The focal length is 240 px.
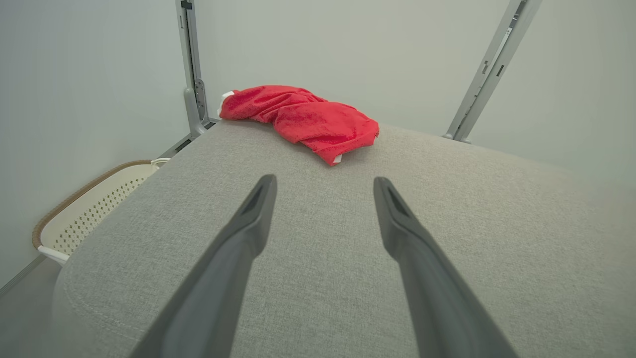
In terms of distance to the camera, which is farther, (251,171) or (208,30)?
(208,30)

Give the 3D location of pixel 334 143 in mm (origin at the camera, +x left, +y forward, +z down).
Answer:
(-26, 366, -40)

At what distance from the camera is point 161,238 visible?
0.825ft

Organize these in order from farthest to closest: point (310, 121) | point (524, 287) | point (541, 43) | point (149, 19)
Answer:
point (541, 43)
point (149, 19)
point (310, 121)
point (524, 287)

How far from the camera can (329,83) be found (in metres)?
0.872

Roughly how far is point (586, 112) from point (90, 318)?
4.153 ft

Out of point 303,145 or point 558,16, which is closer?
point 303,145

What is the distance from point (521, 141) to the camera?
2.798 feet

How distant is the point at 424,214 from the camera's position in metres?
0.315

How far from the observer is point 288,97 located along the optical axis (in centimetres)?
40.0

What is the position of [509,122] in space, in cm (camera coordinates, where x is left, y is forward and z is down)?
(-67.1, 82.8, -17.0)

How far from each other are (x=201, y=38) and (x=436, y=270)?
1.049m

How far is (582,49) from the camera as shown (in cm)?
66.9

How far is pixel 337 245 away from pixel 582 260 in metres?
0.318

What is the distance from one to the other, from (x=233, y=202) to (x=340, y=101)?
0.703 metres

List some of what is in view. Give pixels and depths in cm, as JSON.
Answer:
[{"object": "garment", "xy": [303, 119], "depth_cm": 38.3}]

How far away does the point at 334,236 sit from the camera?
0.896 feet

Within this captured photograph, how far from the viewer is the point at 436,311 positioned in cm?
5.6
